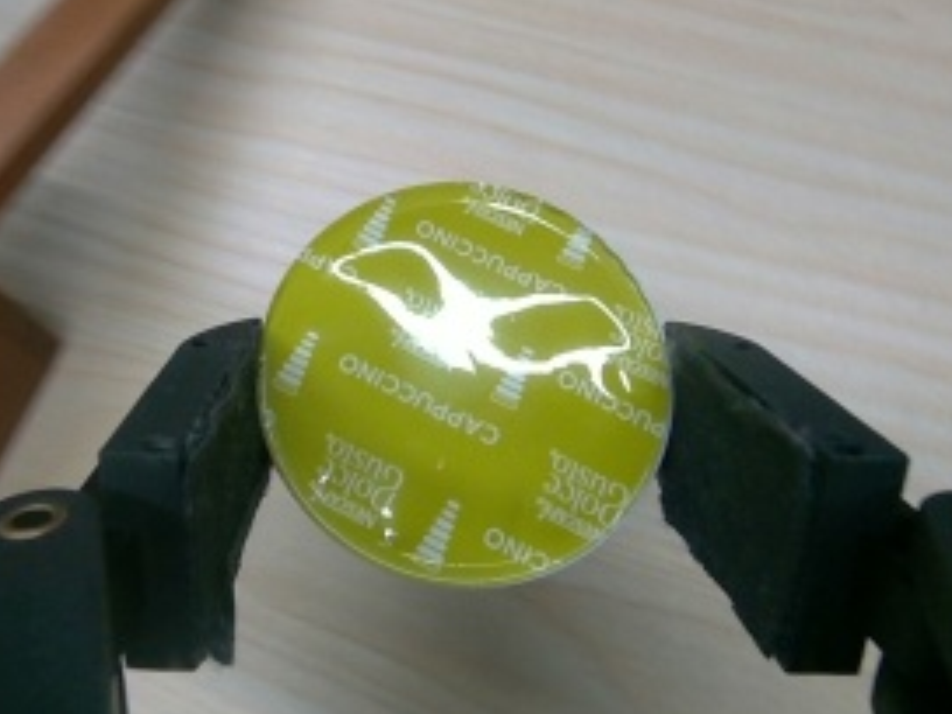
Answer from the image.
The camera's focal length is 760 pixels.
What's the grasp width for the yellow-lidded coffee capsule @ <470, 397>? Round it. Say it as you would aloud.
Answer: two inches
